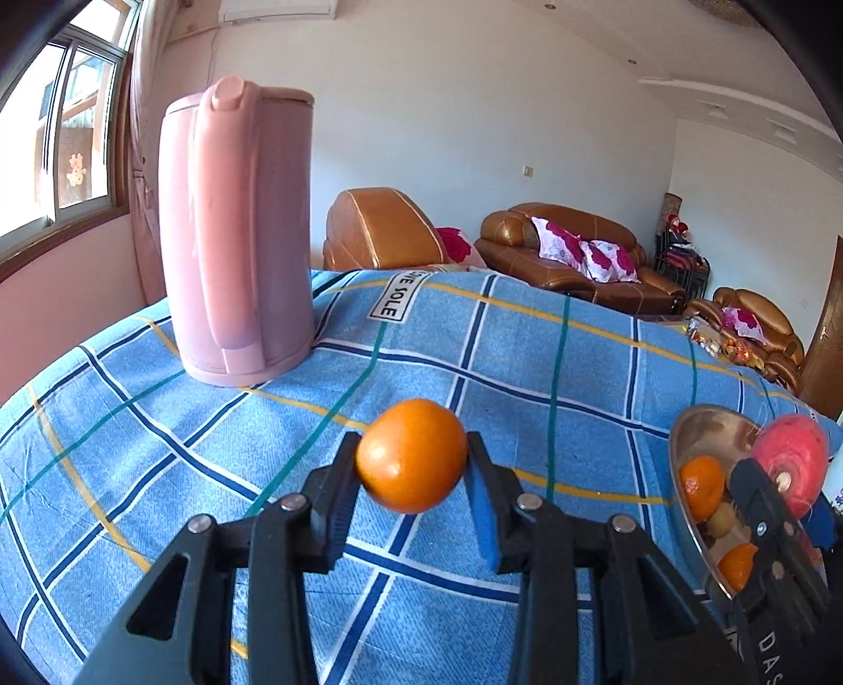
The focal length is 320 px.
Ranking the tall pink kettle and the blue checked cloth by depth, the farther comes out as the blue checked cloth.
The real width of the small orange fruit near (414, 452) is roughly 3 cm.
